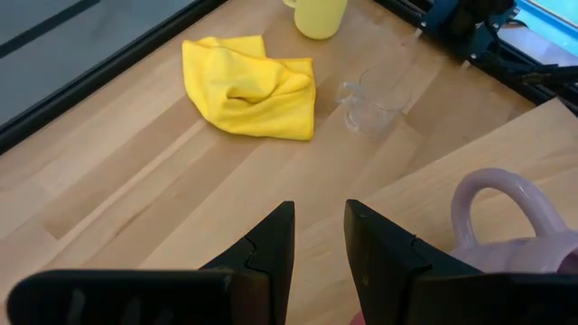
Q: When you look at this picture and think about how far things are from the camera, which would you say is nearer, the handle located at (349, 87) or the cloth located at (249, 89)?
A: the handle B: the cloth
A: B
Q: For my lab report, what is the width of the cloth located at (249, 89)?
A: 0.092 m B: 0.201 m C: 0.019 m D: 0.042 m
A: B
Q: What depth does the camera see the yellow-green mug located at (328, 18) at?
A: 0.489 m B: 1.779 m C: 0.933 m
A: A
